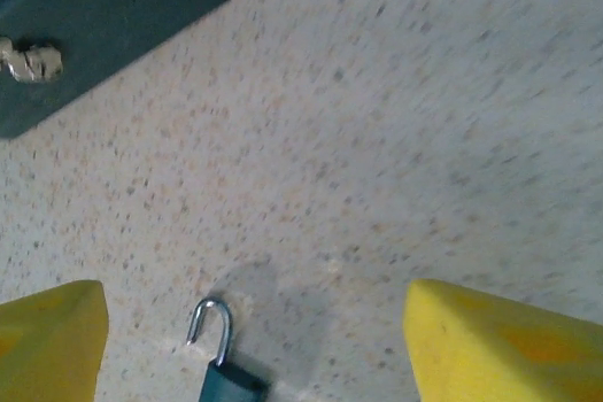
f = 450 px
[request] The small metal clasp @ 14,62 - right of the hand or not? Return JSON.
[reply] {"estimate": false}
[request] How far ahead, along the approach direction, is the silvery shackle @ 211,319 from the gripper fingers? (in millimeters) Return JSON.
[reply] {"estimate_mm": 66}
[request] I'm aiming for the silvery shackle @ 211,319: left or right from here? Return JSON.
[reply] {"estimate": "left"}
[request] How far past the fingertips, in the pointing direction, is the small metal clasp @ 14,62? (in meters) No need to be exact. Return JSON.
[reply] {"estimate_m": 0.11}
